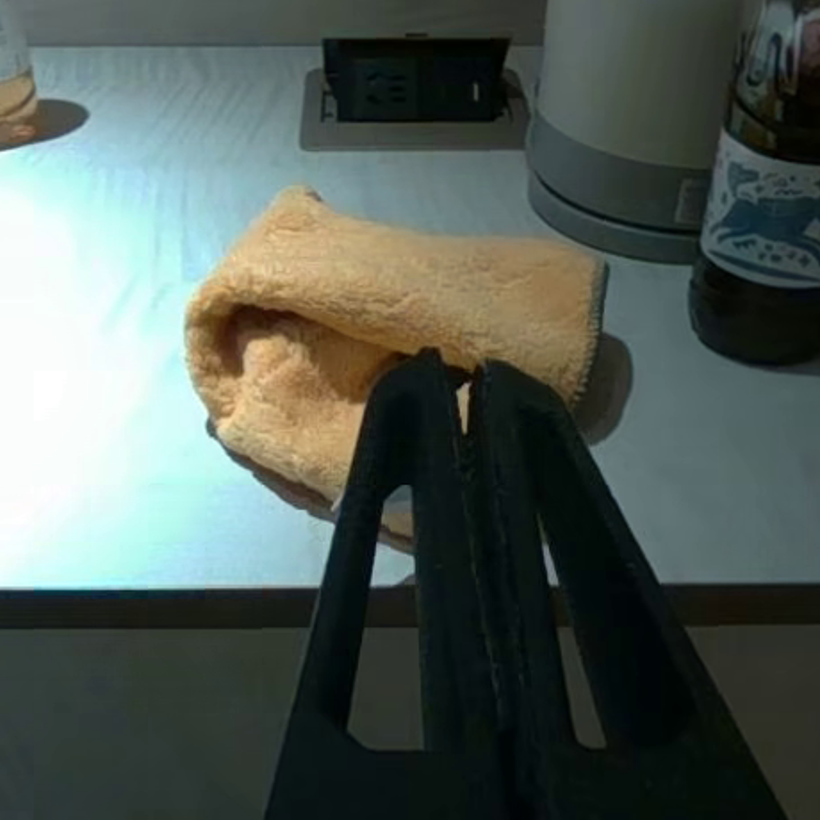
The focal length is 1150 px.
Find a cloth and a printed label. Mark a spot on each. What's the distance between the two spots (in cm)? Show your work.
Cloth: pixel (341, 293), depth ≈ 42.2 cm
Printed label: pixel (783, 225), depth ≈ 43.7 cm
Offset in the image plane ≈ 17.0 cm
Depth offset = 43.7 − 42.2 = 1.5 cm
Distance = √(offset in the image plane² + depth offset²) = √(17.0² + 1.5²) = 17.1 cm
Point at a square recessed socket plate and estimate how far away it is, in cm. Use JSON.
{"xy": [325, 136], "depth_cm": 67.2}
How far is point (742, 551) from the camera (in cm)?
39.6
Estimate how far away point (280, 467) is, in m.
0.411
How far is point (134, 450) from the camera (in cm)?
43.8
